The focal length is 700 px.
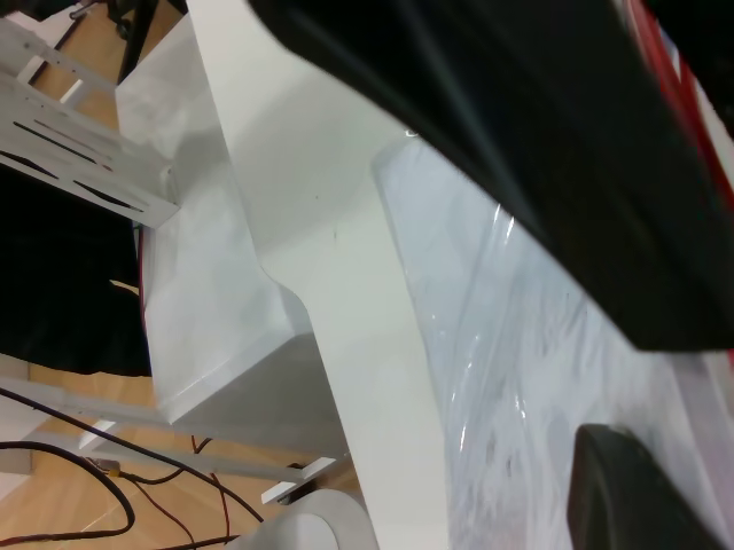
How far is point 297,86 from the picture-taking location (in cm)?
47.6

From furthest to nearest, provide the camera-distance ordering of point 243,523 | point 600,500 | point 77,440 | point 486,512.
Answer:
point 243,523
point 77,440
point 486,512
point 600,500

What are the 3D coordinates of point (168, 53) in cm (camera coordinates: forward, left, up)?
(119.2, 32.6, 38.7)

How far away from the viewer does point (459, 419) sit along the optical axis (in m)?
0.322

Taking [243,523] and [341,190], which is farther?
[243,523]

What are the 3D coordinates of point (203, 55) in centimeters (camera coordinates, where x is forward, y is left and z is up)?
(56.4, 12.6, 18.2)

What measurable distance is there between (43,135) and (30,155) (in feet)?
0.127

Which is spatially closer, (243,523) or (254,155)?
(254,155)

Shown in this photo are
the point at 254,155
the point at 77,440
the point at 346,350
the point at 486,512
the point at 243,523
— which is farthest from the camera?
the point at 243,523

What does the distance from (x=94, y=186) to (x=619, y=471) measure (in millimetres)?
925

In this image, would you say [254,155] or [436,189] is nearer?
[436,189]

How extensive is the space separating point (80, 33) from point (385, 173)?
8.594 ft

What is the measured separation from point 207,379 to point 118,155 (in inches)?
13.70

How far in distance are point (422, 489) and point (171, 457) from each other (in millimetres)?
751

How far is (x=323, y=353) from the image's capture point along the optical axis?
0.391 m

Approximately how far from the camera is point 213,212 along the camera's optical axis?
3.143 feet

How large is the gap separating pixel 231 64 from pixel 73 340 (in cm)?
56.7

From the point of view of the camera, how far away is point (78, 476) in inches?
77.98

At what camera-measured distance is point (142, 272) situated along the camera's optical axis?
103.0 centimetres

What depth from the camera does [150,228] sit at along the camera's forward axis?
105.2 centimetres

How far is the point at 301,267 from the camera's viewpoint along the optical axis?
42.3cm

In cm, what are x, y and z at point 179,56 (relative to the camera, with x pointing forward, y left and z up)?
(116.1, 29.9, 37.1)

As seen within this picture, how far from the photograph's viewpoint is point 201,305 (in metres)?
0.919
